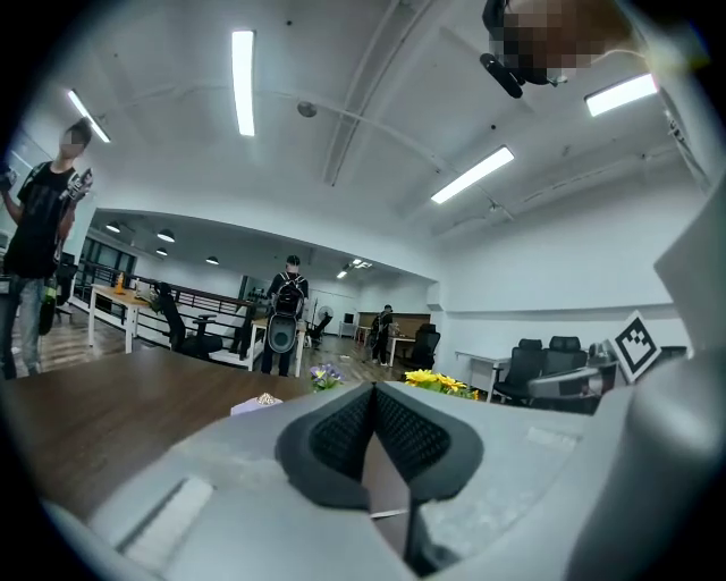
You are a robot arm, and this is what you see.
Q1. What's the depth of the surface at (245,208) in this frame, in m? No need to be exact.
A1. about 2.24 metres

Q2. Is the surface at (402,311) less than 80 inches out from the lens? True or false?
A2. false

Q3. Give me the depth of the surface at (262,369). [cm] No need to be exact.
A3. about 179 centimetres

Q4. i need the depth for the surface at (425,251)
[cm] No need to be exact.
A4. about 344 centimetres

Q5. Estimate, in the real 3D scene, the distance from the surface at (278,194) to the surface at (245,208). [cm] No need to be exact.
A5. about 59 centimetres

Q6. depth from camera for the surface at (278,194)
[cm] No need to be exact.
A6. about 245 centimetres

